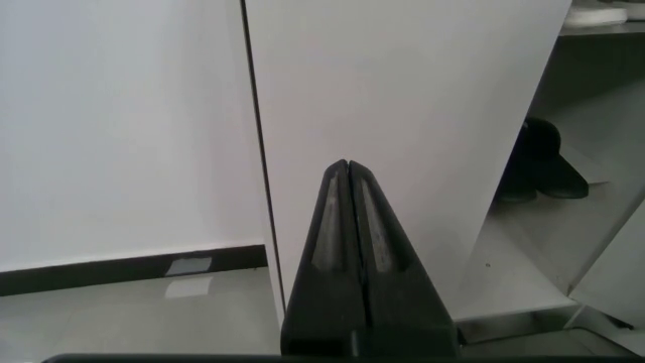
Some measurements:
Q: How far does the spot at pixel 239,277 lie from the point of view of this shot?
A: 69.0cm
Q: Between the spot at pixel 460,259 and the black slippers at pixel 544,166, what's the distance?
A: 18.4cm
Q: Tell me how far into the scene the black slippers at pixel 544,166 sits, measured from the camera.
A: 45.7cm
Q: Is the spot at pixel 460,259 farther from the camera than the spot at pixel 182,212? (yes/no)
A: no
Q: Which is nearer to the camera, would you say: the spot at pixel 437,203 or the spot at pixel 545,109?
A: the spot at pixel 437,203
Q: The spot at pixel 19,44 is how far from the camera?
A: 44.6cm
